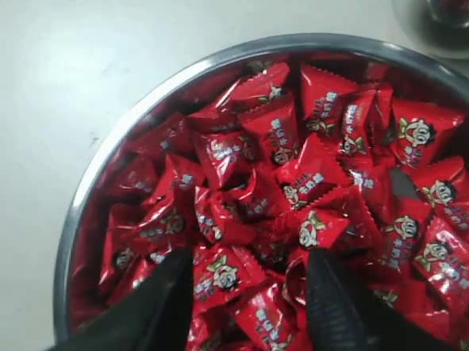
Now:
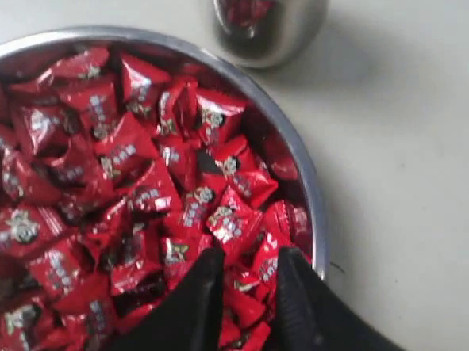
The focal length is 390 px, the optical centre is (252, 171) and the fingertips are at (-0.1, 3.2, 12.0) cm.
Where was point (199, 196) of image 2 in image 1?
[401, 230]
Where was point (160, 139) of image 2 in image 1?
[346, 160]
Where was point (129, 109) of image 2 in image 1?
[310, 128]
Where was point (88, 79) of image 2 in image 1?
[268, 101]
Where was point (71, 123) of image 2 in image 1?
[250, 148]
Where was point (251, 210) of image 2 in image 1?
out of view
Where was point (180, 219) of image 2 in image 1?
[383, 259]
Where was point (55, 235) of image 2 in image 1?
[254, 281]
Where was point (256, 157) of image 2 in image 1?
out of view
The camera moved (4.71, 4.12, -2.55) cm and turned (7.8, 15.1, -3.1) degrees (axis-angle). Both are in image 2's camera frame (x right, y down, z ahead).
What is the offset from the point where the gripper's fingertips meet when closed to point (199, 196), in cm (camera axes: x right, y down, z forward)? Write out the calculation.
Same point in image 1: (401, 230)
Lens distortion: small
Corrected for the turn = (401, 230) rotated by (-7.8, -15.1, 3.1) degrees = (290, 286)
Shift in x = 290 - 199 = 91 px
Pixels from centre = 290 - 252 = 38 px
Depth = (focal length · move right - pixels from centre · move ahead) / shift = (390 · 4.71 - 38 · (-2.55)) / 91 = (1836.9 - (-96.9)) / 91 = 1933.8 / 91 = 21.3 cm
Right of the camera = (x - centre x) · depth / focal length = (199 - 252) · 21.3 / 390 = -2.9 cm
Down from the camera = (y - centre y) · depth / focal length = (196 - 171) · 21.3 / 390 = 1.4 cm
From the fingertips = (right, down, depth) - fingertips = (-2.9, 1.4, 21.3) - (-0.1, 3.2, 12.0) = (-2.8, -1.8, 9.3) cm
Is that point where the fingertips would close? no
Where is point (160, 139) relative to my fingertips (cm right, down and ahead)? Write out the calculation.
Same point in image 1: (346, 160)
Lens distortion: small
Corrected for the turn = (346, 160) rotated by (-7.8, -15.1, 3.1) degrees = (241, 215)
Shift in x = 241 - 160 = 81 px
Pixels from centre = 241 - 252 = -11 px
Depth = (focal length · move right - pixels from centre · move ahead) / shift = (390 · 4.71 - (-11) · (-2.55)) / 81 = (1836.9 - 28.05) / 81 = 1808.85 / 81 = 22.3 cm
Right of the camera = (x - centre x) · depth / focal length = (160 - 252) · 22.3 / 390 = -5.3 cm
Down from the camera = (y - centre y) · depth / focal length = (139 - 171) · 22.3 / 390 = -1.8 cm
From the fingertips = (right, down, depth) - fingertips = (-5.3, -1.8, 22.3) - (-0.1, 3.2, 12.0) = (-5.2, -5.0, 10.3) cm
Is that point where the fingertips would close? no
